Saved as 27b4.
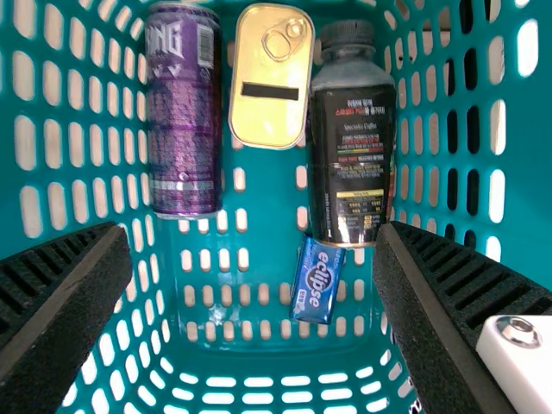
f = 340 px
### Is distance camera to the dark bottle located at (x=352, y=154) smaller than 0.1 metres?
no

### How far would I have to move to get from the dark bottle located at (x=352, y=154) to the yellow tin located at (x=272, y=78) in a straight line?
0.082 metres

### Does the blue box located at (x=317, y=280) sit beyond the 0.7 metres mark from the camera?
no

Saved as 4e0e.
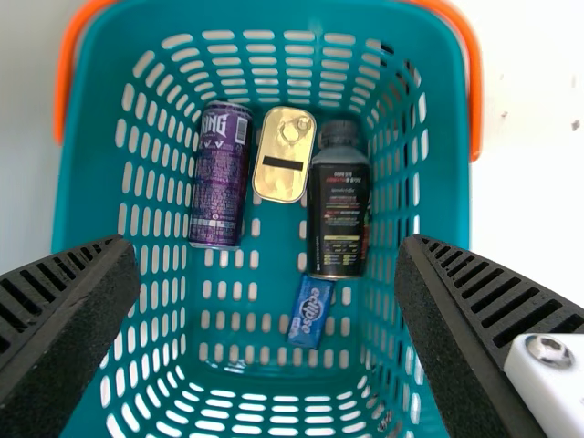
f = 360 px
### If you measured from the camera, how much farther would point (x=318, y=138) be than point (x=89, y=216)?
0.149 metres

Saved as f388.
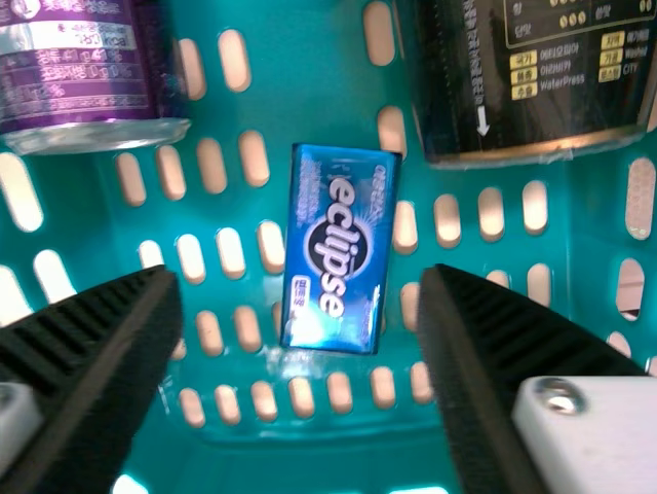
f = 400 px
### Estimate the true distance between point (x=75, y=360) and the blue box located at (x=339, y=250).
0.091 metres

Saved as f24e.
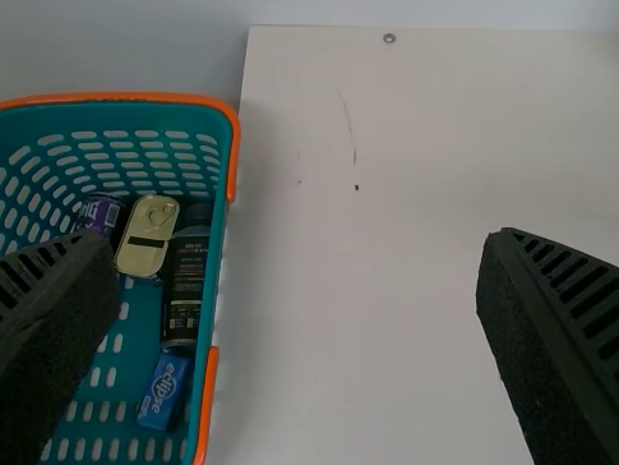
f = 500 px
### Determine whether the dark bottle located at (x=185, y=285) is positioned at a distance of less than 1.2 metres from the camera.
yes

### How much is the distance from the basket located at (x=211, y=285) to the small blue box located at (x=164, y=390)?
0.205 metres

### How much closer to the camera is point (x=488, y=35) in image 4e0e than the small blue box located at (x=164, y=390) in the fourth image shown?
0.251 metres

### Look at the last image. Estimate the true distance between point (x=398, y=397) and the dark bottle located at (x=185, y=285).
0.255 metres

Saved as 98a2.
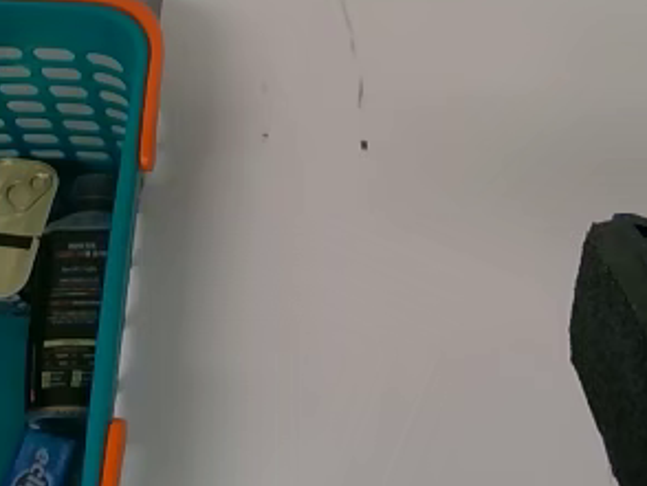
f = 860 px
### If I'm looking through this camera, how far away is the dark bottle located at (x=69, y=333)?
0.535 metres

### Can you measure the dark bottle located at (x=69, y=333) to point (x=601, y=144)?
0.342 metres

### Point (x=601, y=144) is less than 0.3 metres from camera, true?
no

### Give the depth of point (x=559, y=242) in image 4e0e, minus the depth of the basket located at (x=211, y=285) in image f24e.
-0.121 metres

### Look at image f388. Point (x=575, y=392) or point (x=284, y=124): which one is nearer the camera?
point (x=575, y=392)

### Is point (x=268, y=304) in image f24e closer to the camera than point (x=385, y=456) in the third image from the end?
no

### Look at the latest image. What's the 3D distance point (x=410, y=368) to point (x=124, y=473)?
0.153 metres

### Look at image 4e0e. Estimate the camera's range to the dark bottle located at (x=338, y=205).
0.356 metres

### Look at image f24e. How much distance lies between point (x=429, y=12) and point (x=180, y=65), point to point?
0.335 metres

